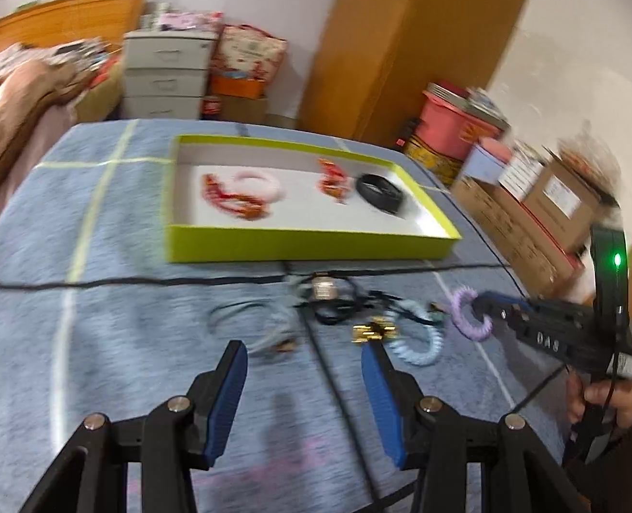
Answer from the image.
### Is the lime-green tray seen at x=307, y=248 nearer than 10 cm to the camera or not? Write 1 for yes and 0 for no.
0

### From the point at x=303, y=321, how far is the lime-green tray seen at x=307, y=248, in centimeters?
5.8 cm

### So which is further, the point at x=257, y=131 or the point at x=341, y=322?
The point at x=257, y=131

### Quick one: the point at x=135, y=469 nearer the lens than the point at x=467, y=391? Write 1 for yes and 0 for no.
1

